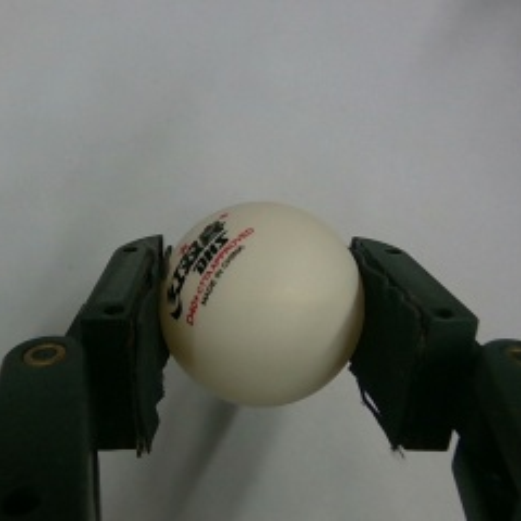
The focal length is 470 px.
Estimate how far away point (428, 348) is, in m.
0.061
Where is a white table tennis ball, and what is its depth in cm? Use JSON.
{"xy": [261, 289], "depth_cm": 7.0}
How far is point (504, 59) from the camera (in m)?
0.184
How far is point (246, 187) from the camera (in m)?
0.159
